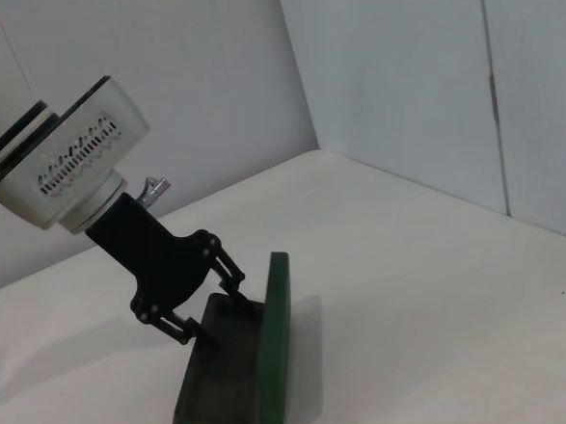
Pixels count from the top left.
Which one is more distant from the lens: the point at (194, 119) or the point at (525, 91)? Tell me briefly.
the point at (194, 119)
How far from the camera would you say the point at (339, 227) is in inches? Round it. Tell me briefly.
28 in, roughly.
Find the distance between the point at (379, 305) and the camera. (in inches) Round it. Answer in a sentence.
The point at (379, 305) sits about 21 in away.
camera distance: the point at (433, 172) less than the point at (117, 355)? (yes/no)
no
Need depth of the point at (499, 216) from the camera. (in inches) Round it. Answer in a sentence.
That's 25 in.
